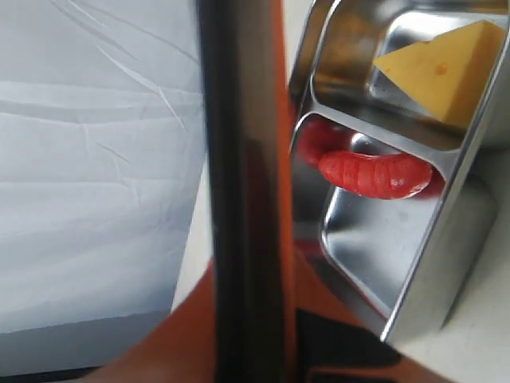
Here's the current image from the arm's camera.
What lateral correction lines the TCP up with the divider at pixel (x=375, y=128), in millimeters?
Answer:
69 to the right
Which way should the end effector shift to line up with the sausage at pixel (x=375, y=173), left or right?
Answer:
right
What advance is still needed to bring the fingertips level with the sausage at pixel (x=375, y=173), in millimeters? Digits only.
Answer:
132
Give the along-axis distance from the fingertip plane to the divider at pixel (x=375, y=128). Answer in millimeters. Digits only.
Answer:
124
